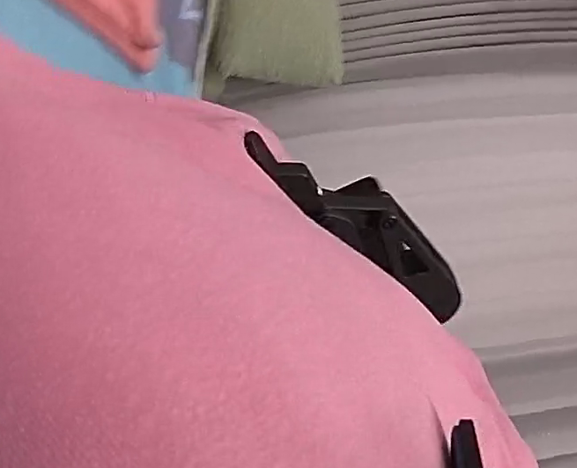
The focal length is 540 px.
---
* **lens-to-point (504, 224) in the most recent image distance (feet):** 4.1
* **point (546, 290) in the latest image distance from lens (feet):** 4.0
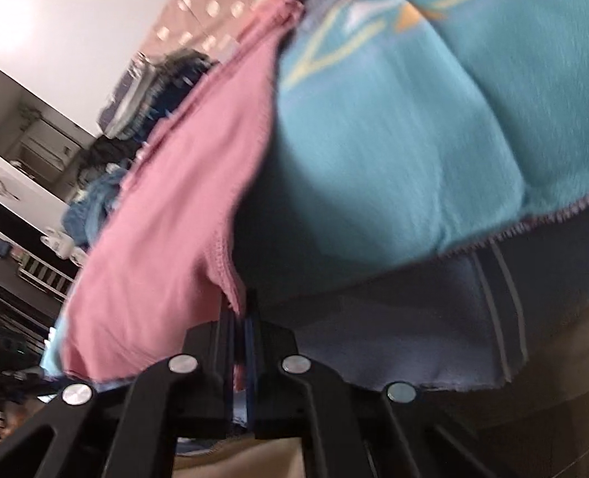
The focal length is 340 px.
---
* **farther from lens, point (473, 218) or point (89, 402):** point (473, 218)
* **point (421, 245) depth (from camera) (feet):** 0.4
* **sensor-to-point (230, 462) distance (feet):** 0.6
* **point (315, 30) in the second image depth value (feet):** 0.7
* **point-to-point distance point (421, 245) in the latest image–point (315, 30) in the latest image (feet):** 0.6
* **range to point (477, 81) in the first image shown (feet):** 4.1
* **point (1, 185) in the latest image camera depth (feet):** 8.8
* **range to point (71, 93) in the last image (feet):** 5.7
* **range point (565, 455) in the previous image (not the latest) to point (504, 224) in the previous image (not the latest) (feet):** 2.1
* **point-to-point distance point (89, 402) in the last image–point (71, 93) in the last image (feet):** 7.9
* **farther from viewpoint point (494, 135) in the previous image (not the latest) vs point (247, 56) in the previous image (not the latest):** point (494, 135) in the previous image (not the latest)
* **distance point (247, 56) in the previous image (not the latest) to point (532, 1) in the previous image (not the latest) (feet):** 2.4
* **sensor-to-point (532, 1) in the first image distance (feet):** 4.0
